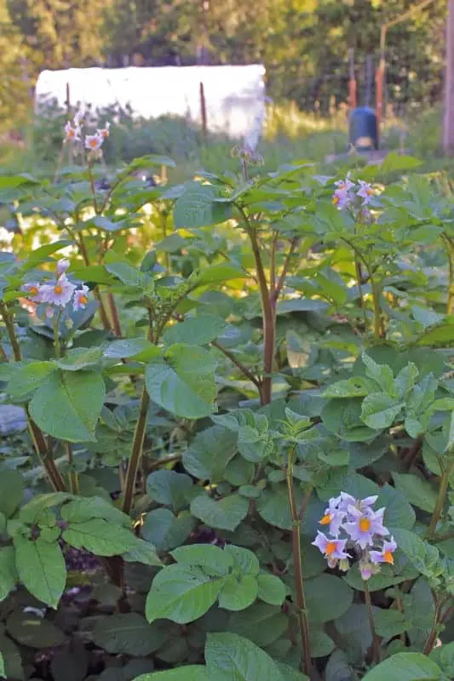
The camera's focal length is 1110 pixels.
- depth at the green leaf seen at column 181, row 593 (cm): 107.3
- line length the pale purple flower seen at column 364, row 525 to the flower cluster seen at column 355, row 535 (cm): 1.3
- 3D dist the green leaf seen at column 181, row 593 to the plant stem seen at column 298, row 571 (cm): 16.9
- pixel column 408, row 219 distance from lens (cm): 145.5
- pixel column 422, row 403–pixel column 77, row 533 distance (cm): 38.4
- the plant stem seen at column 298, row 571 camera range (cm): 119.2
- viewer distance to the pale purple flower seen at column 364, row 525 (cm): 108.0
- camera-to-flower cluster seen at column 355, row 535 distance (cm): 107.8
